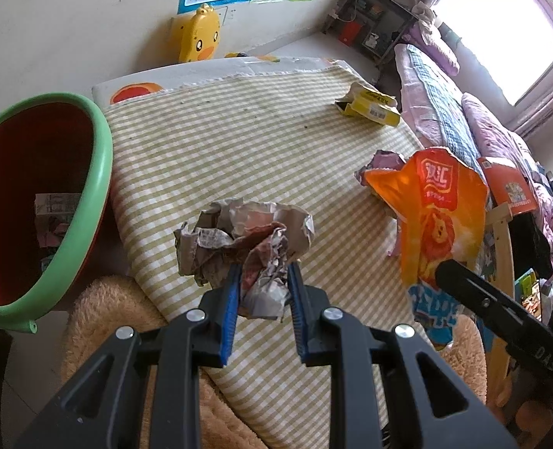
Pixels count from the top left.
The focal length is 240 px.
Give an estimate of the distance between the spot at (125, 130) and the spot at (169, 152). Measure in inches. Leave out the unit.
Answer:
2.3
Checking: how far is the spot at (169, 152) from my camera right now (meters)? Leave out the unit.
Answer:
0.209
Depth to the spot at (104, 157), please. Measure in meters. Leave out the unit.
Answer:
0.145
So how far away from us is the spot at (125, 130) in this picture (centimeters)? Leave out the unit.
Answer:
19.6
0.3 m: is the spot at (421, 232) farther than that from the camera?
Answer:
no
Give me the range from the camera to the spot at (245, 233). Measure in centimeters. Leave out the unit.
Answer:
12.2
